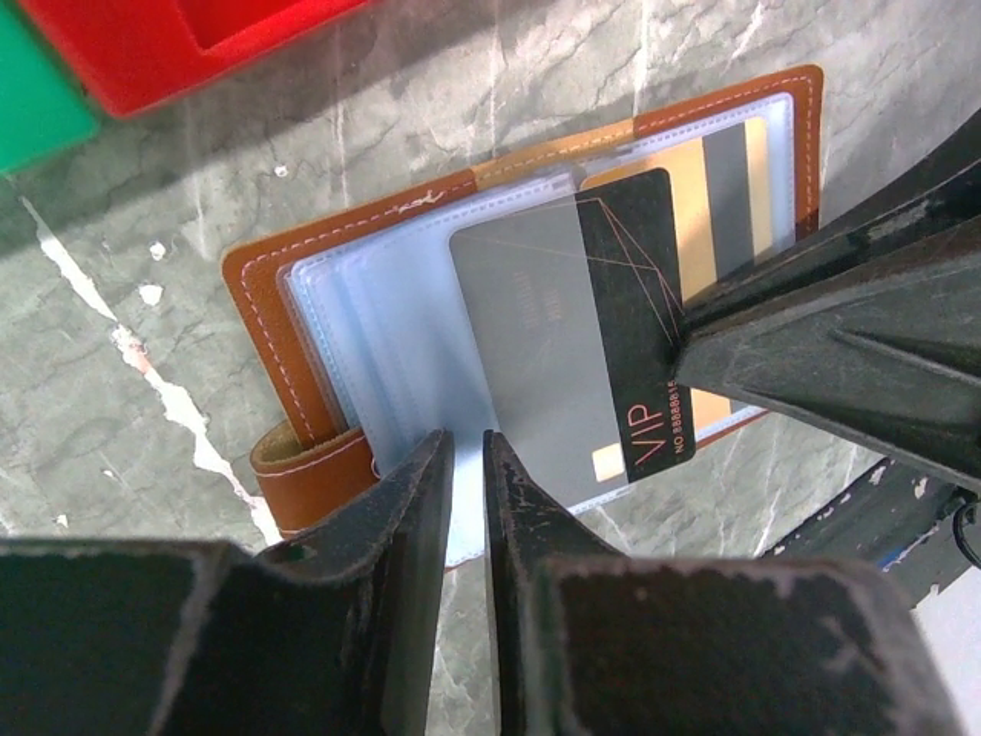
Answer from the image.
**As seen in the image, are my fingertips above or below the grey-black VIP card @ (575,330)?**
In the image, the fingertips are below the grey-black VIP card @ (575,330).

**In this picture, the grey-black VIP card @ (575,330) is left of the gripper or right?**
The answer is right.

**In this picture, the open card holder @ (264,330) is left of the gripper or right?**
The answer is left.

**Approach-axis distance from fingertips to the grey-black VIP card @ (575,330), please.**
Looks like 23 millimeters.

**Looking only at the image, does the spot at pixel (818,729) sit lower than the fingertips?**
Yes.

